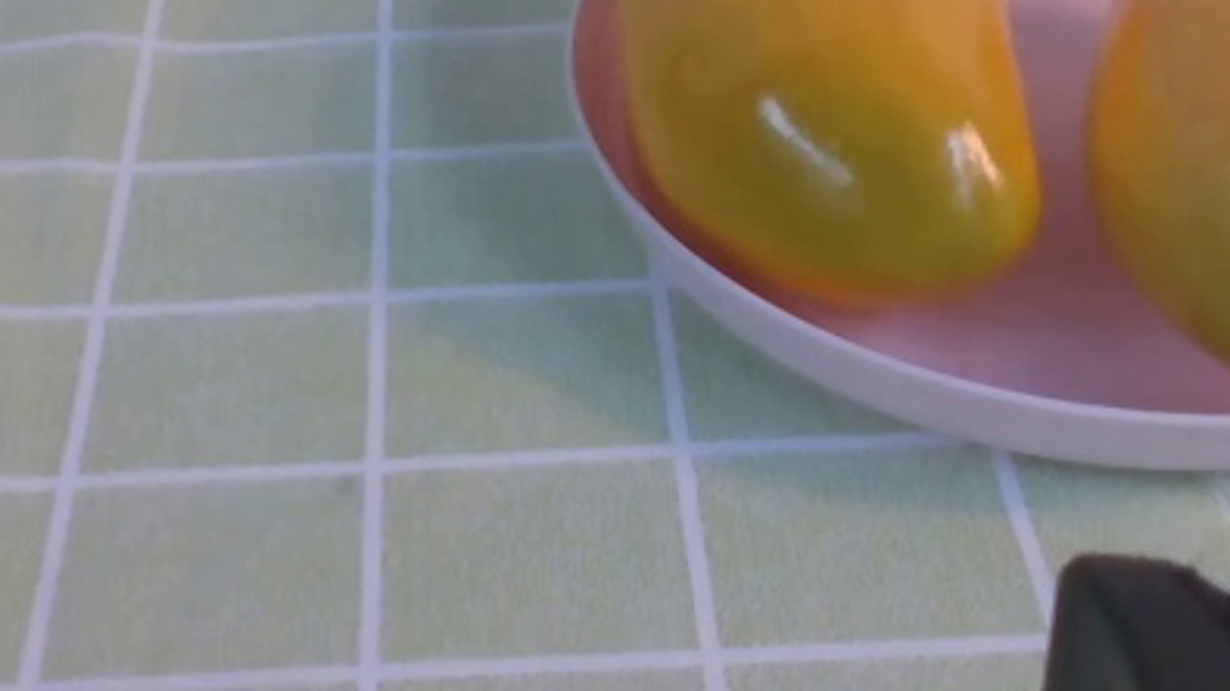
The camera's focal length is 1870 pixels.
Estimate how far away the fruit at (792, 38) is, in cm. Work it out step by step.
Real size: about 6.1 cm
Opposite edges: (624, 65), (1005, 5)
Apparent size = sqrt((1005 - 624)^2 + (65 - 5)^2) = 386 px
Distance from the camera = focal length * real size / apparent size = 1870 * 6.1 / 386 = 29.6 cm
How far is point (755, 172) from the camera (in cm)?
28.4
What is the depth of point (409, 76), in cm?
36.9
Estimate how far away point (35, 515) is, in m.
0.29
